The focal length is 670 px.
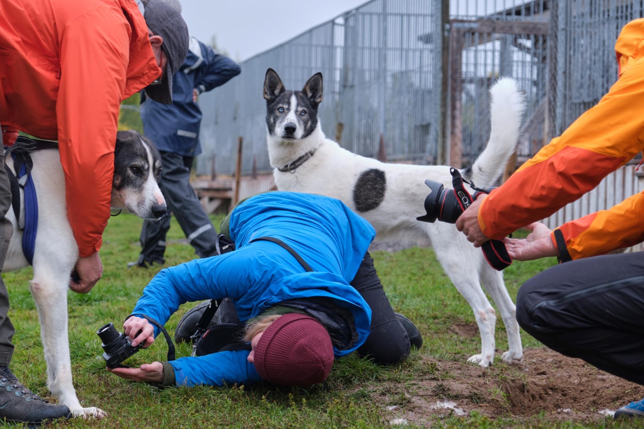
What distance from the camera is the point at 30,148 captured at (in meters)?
2.65

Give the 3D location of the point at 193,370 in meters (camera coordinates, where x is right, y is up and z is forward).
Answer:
(-0.57, -0.69, 2.95)

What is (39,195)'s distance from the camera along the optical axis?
8.45ft

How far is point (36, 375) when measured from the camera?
126 inches

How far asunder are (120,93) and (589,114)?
1712 millimetres

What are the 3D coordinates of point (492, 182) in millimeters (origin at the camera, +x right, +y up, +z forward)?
(1177, 220, 4631)

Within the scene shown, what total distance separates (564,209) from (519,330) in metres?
4.56

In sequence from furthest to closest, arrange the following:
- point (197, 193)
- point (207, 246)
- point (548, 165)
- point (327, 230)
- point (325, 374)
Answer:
point (197, 193), point (207, 246), point (327, 230), point (325, 374), point (548, 165)

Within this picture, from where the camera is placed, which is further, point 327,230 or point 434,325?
point 434,325

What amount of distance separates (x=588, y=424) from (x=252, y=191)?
41.8 ft

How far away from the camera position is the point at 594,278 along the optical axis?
2.39 m

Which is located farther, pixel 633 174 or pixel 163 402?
pixel 633 174

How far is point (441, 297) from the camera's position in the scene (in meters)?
5.55

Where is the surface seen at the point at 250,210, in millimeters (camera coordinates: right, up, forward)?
(-372, 22, 3476)

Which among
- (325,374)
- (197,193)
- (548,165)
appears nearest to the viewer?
(548,165)

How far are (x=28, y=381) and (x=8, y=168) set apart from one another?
3.71 feet

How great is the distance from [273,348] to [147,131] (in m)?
4.53

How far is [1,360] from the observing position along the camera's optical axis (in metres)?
2.39

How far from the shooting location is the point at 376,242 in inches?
203

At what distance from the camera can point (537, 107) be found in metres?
9.76

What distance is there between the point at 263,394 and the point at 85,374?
3.08 ft

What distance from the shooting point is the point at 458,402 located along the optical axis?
2968mm
